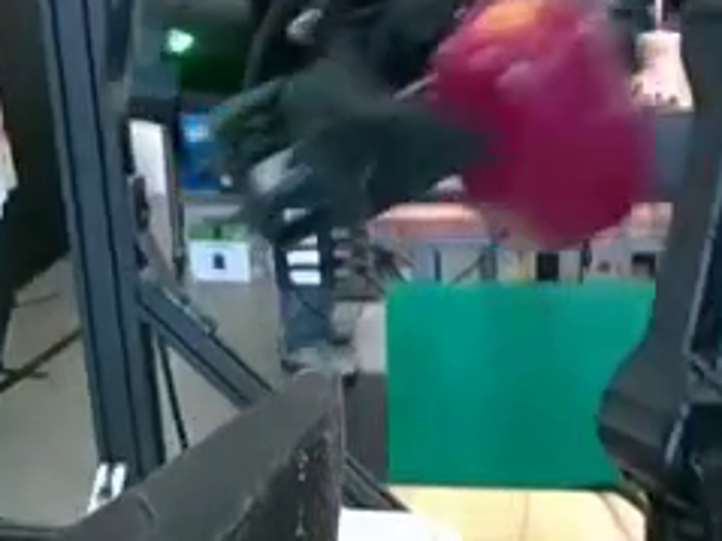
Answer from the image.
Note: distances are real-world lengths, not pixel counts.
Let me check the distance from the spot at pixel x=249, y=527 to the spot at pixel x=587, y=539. 0.702 metres
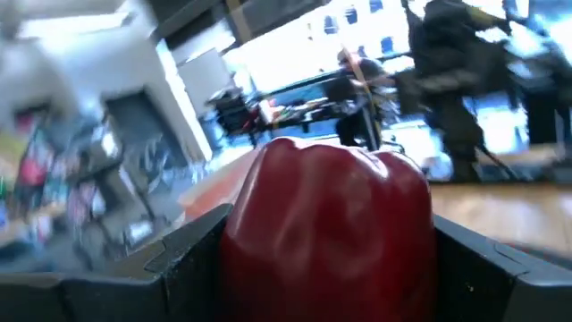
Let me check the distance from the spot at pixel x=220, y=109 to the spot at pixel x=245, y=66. 1.536 metres
